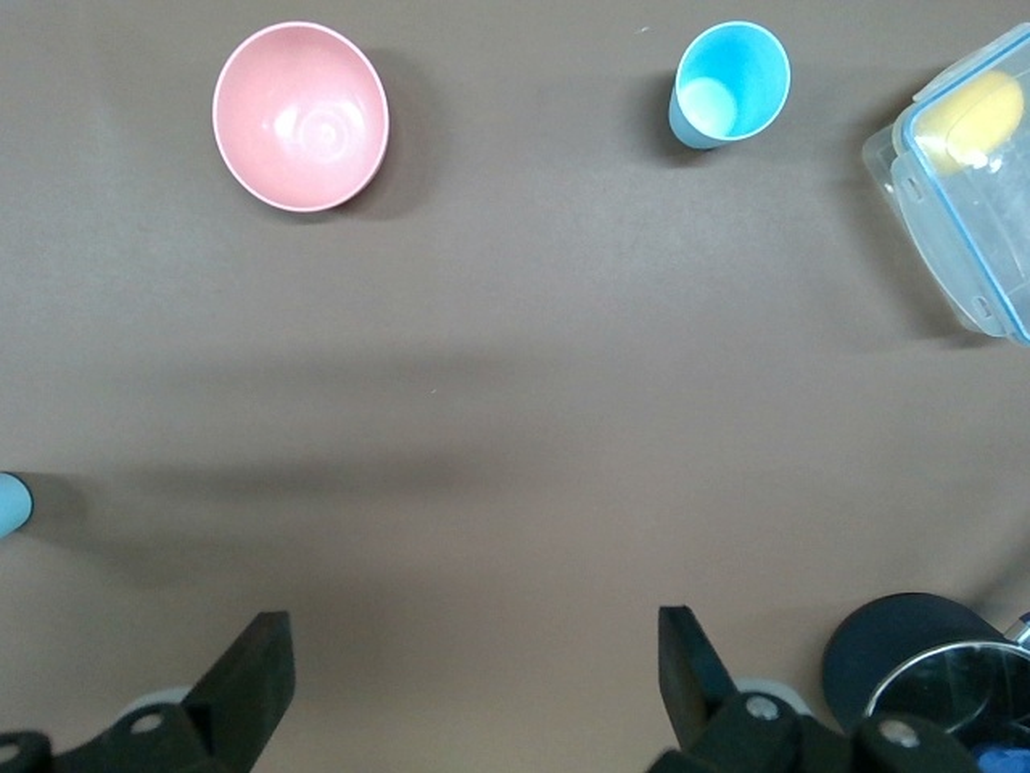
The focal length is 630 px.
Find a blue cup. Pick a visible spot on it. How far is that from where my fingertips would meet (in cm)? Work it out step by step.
Where the fingertips would meet: pixel (477, 615), depth ≈ 16.4 cm
Blue cup: pixel (16, 498), depth ≈ 56.2 cm
Forward = object depth − fingertip depth = 56.2 − 16.4 = 39.8 cm
Right of the fingertips ≈ -44.7 cm
Down from the fingertips ≈ 4.0 cm
Distance = √(forward² + right² + down²) = √(39.8² + (-44.7)² + 4.0²) = 60.0 cm
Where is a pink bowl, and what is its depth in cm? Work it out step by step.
Position in the image: (298, 113)
Opposite edges: (238, 180), (363, 55)
Size in pixels = √((363 − 238)² + (180 − 55)²) = 177 px
True size ≈ 13.4 cm
Depth = focal length × true size ÷ size in pixels = 630 × 13.4 ÷ 177 = 47.7 cm
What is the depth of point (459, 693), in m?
0.596
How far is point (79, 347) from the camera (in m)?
0.555
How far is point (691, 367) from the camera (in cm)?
53.2
